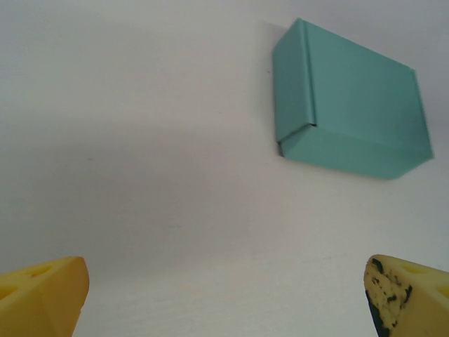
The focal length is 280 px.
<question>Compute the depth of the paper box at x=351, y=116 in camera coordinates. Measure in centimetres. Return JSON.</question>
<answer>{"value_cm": 21}</answer>
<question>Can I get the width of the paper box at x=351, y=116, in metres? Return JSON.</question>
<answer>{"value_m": 0.14}</answer>
